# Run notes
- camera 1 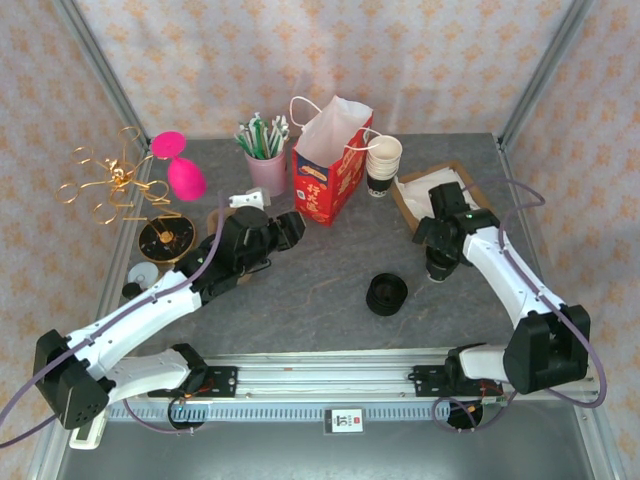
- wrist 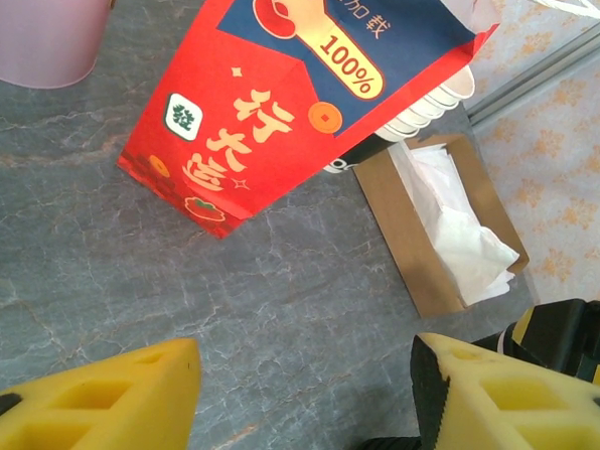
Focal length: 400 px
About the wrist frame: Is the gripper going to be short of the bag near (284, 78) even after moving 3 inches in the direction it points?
yes
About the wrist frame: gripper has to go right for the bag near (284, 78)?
no
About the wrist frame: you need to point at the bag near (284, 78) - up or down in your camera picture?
up
